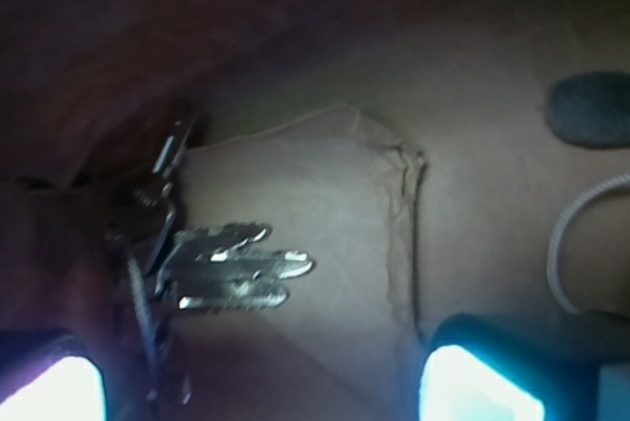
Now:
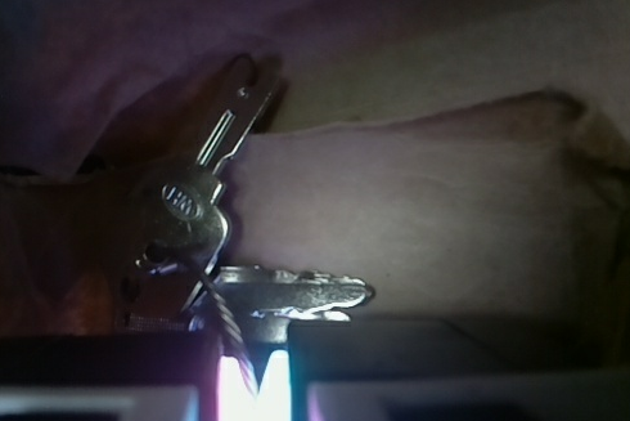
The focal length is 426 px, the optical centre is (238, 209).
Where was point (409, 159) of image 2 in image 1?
[285, 154]
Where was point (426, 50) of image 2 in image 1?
[289, 87]
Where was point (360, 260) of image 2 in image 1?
[263, 222]
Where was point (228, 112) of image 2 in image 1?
[171, 136]
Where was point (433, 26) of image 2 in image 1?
[292, 72]
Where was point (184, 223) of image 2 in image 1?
[145, 211]
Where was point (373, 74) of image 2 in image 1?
[260, 104]
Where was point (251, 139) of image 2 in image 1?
[187, 152]
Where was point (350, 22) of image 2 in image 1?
[243, 73]
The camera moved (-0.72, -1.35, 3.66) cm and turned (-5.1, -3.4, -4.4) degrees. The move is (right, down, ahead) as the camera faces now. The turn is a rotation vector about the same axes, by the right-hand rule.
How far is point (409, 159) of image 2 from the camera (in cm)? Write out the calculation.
Same point in image 1: (285, 154)
Lens distortion: small
Without the rotation = (285, 154) rotated by (5.1, 3.4, 4.4) degrees = (317, 119)
Disparity in x = 317 - 409 = -92 px
Pixels from centre = 317 - 238 = 79 px
Depth = (focal length * move right - pixels from centre * move ahead) / disparity = (426 * (-0.72) - 79 * 3.66) / (-92) = (-306.72 - 289.14) / (-92) = -595.86 / (-92) = 6.5 cm
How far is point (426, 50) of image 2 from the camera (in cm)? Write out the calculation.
Same point in image 1: (289, 87)
Lens distortion: small
Without the rotation = (289, 87) rotated by (5.1, 3.4, 4.4) degrees = (328, 49)
Disparity in x = 328 - 426 = -98 px
Pixels from centre = 328 - 238 = 90 px
Depth = (focal length * move right - pixels from centre * move ahead) / disparity = (426 * (-0.72) - 90 * 3.66) / (-98) = (-306.72 - 329.4) / (-98) = -636.12 / (-98) = 6.5 cm
